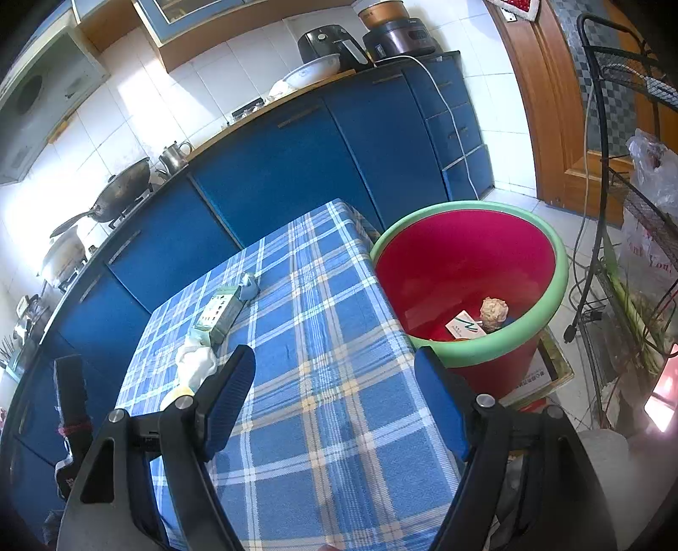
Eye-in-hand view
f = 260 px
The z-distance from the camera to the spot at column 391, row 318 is 220mm.
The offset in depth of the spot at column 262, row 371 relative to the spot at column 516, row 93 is -451mm.
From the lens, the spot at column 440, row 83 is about 810mm away.
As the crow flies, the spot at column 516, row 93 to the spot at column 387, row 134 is 672mm.
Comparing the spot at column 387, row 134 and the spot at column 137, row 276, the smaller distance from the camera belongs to the spot at column 137, row 276.
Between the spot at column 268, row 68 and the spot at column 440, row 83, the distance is 807mm.
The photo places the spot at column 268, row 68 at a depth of 918mm.
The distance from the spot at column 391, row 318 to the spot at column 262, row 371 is 138mm.
